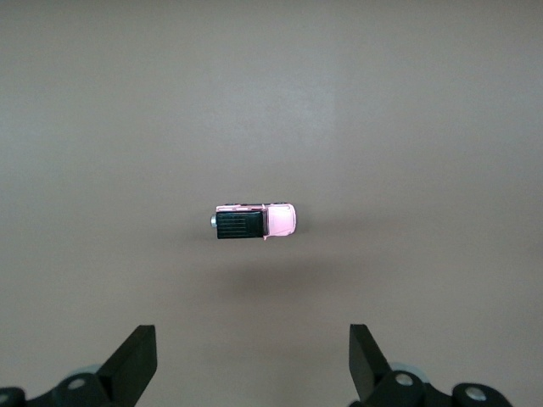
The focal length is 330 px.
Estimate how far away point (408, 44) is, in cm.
50.4
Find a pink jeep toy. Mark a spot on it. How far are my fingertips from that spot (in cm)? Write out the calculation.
Where the fingertips would meet: pixel (253, 331), depth ≈ 16.4 cm
Pink jeep toy: pixel (236, 220), depth ≈ 48.7 cm
Forward = object depth - fingertip depth = 48.7 - 16.4 = 32.3 cm
Right of the fingertips ≈ -4.6 cm
Down from the fingertips ≈ -4.2 cm
Total distance = √(forward² + right² + down²) = √(32.3² + (-4.6)² + (-4.2)²) = 32.9 cm
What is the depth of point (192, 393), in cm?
58.6
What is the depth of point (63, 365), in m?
0.58
